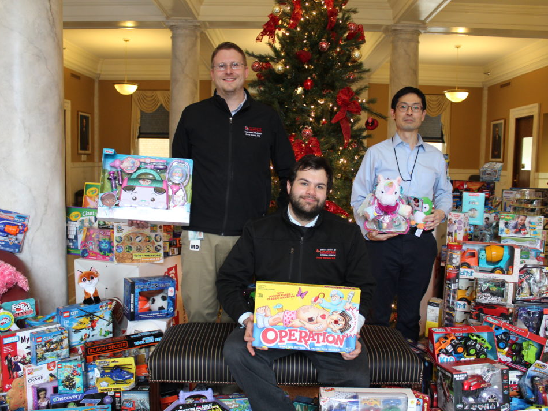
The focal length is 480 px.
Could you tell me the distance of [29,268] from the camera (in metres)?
3.15

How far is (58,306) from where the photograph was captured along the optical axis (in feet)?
10.6

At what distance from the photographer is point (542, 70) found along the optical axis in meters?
9.73

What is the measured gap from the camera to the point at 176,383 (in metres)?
2.54

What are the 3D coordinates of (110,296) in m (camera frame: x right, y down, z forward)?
(-1.24, 0.69, 3.70)

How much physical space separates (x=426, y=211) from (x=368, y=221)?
0.33 m

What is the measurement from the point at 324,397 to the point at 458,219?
1.97m

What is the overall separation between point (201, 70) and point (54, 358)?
1133 cm

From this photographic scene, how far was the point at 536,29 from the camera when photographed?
25.0 ft

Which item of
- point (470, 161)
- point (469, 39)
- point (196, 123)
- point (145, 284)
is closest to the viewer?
point (196, 123)

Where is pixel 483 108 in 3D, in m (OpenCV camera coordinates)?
(5.52, -2.56, 12.63)

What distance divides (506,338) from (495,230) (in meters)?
1.00

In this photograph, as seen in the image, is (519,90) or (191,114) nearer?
(191,114)

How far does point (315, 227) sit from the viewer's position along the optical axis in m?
2.42

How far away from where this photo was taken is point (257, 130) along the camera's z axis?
8.53 ft

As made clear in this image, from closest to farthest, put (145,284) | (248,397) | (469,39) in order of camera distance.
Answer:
(248,397), (145,284), (469,39)

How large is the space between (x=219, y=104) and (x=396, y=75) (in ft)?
16.6

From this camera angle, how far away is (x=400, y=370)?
2340mm

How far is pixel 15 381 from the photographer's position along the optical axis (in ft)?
8.01

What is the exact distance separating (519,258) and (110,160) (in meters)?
2.53

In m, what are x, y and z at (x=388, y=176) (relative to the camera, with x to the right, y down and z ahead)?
(0.68, -0.17, 2.85)

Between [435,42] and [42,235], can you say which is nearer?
[42,235]
